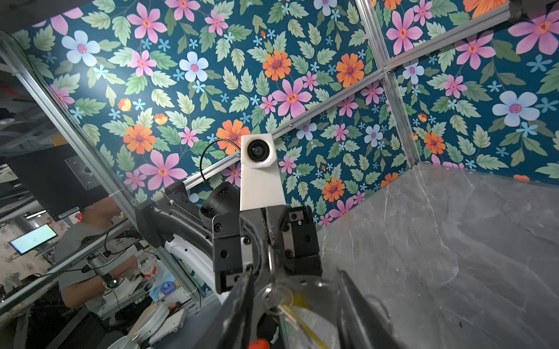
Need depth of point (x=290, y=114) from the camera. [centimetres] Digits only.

73.8

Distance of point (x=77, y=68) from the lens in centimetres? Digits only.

56.6

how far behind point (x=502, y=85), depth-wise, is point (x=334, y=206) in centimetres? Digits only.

35.3

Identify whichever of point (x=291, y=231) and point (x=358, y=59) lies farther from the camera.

point (x=358, y=59)

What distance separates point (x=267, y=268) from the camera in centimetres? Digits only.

12.5

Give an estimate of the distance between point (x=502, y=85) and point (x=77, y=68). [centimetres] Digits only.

115.1

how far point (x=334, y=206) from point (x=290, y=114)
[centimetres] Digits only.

40.4

